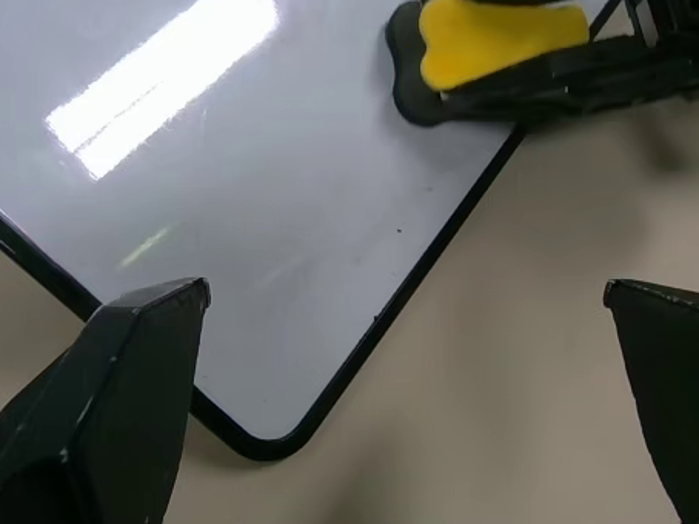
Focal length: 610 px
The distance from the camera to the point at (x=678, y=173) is 7 inches.
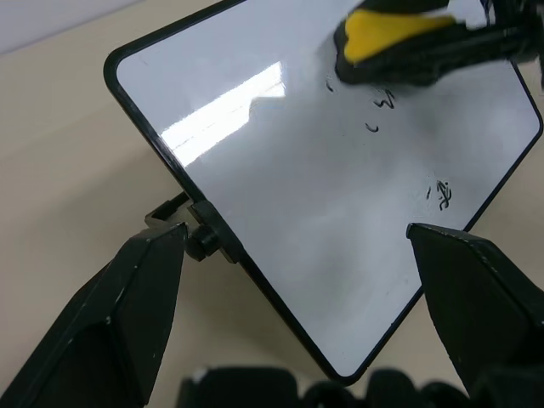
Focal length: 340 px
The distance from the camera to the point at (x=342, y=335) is 6 inches.
